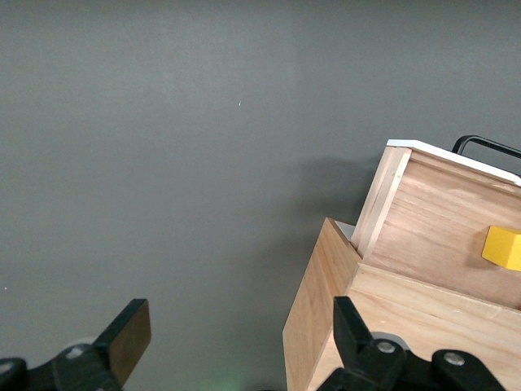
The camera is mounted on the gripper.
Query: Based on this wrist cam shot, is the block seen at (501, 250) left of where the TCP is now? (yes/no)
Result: No.
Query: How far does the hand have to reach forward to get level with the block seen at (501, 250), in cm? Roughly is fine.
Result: Looks like 27 centimetres.
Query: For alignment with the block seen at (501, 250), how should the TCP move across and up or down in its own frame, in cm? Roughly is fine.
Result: It's 35 centimetres to the right and 3 centimetres down in the gripper's frame.
